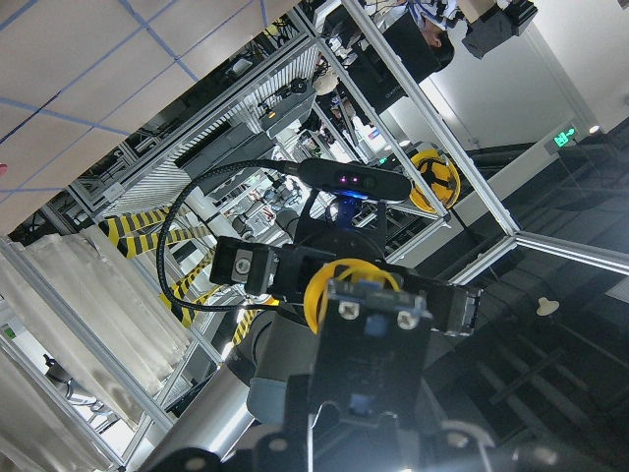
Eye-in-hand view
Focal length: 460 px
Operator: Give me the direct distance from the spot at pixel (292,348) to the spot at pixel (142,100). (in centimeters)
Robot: The spot at pixel (292,348) and the spot at pixel (142,100) sit about 91.0 centimetres from each other.
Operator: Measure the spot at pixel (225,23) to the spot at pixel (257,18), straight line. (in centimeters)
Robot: The straight-line distance between the spot at pixel (225,23) and the spot at pixel (257,18) is 14.4 centimetres.
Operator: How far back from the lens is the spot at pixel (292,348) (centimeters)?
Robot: Relative to the camera, the spot at pixel (292,348) sits at a depth of 42.7 centimetres.
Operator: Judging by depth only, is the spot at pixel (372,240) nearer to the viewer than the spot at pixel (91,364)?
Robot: yes
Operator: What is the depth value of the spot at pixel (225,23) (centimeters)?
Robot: The spot at pixel (225,23) has a depth from the camera of 104.0 centimetres.
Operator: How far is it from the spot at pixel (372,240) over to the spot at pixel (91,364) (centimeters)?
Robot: The real-world distance between the spot at pixel (372,240) and the spot at pixel (91,364) is approximately 223.9 centimetres.
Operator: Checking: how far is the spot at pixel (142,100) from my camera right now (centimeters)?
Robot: The depth of the spot at pixel (142,100) is 111.4 centimetres.
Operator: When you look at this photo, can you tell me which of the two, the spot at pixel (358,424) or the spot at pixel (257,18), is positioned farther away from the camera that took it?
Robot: Checking the spot at pixel (358,424) against the spot at pixel (257,18), the farther from the camera turns out to be the spot at pixel (257,18).
